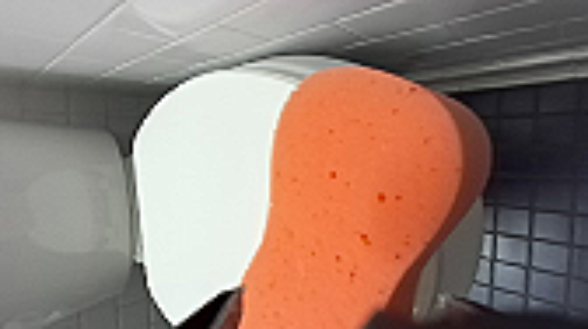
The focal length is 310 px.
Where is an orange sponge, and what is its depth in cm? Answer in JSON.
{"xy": [379, 166], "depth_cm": 14.9}
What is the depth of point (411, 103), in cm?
13.7
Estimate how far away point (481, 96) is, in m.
0.559
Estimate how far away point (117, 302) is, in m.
0.757
